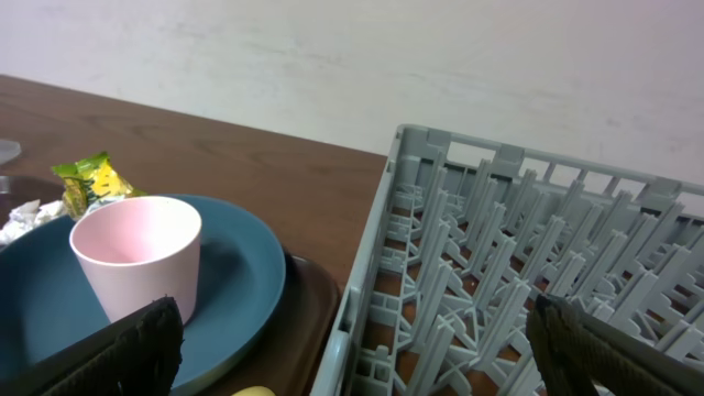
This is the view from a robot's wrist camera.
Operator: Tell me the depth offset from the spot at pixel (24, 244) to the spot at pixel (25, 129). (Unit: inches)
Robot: Along the depth axis, the spot at pixel (25, 129) lies beyond the spot at pixel (24, 244) by 10.1 inches.
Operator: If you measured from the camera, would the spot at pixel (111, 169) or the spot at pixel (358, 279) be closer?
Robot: Comparing how far the spot at pixel (111, 169) and the spot at pixel (358, 279) are from the camera, the nearer is the spot at pixel (358, 279).
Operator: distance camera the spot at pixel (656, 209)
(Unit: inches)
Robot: The spot at pixel (656, 209) has a depth from the camera of 17.7 inches.
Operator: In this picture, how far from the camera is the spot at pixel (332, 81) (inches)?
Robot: The depth of the spot at pixel (332, 81) is 22.7 inches.
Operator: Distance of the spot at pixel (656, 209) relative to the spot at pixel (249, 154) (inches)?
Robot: The Euclidean distance from the spot at pixel (249, 154) to the spot at pixel (656, 209) measures 22.0 inches.
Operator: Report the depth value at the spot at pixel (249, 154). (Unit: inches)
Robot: The range from the camera to the spot at pixel (249, 154) is 21.6 inches.
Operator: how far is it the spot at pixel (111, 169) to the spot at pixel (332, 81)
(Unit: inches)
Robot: Straight-line distance, the spot at pixel (111, 169) to the spot at pixel (332, 81): 14.1 inches.
